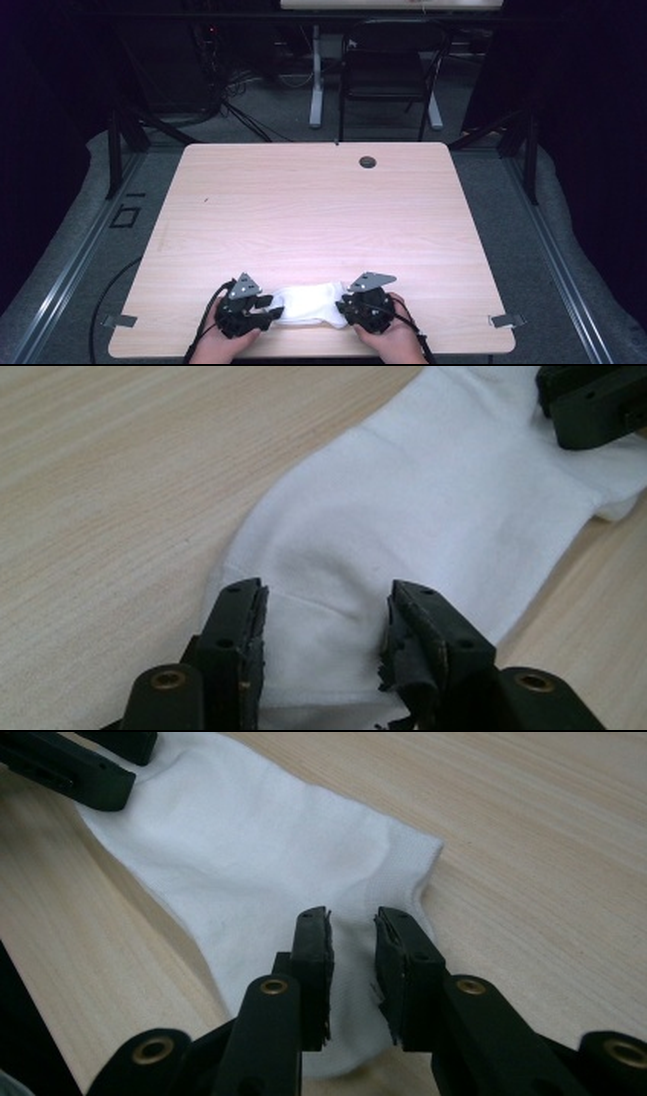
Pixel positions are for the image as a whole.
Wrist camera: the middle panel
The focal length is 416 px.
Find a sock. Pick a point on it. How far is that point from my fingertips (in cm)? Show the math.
Where the fingertips would meet: at (327, 622), depth: about 11.4 cm
Sock: at (422, 521), depth: about 13.1 cm
Forward = object depth - fingertip depth = 13.1 - 11.4 = 1.7 cm
Right of the fingertips: about 3.2 cm
Down from the fingertips: about -3.1 cm
Straight-line distance = sqrt(forward^2 + right^2 + down^2) = sqrt(1.7^2 + 3.2^2 + (-3.1)^2) = 4.8 cm
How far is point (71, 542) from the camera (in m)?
0.120
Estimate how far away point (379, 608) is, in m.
0.105
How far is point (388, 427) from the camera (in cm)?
14.9
